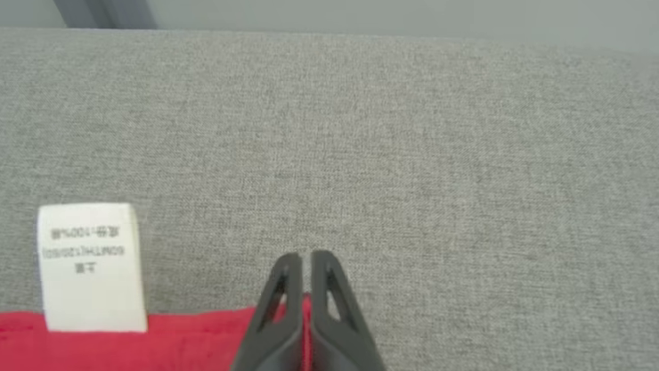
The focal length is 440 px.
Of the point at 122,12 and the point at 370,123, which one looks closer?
the point at 370,123

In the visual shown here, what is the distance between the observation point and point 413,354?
0.142 meters

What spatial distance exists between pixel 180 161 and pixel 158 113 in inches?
1.16

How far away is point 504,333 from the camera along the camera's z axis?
14.9 cm

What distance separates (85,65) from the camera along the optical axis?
0.204 m

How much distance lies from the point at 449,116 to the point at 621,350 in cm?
11.0

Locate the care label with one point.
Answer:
[91, 267]

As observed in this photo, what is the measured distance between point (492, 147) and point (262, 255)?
0.107 m

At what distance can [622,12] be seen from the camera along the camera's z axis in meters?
0.522

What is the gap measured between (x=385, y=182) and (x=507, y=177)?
0.163 feet

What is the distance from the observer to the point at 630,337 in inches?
6.04

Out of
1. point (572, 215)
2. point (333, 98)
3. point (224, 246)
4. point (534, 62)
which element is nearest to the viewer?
point (224, 246)

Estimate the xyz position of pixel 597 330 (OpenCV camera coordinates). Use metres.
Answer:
(0.092, 0.050, 0.153)

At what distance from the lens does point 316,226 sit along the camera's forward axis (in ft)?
0.537

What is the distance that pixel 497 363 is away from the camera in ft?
0.471

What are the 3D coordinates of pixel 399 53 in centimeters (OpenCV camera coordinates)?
(3.3, -6.3, 22.3)

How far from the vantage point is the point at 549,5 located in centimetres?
51.5

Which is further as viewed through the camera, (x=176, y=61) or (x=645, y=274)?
(x=176, y=61)
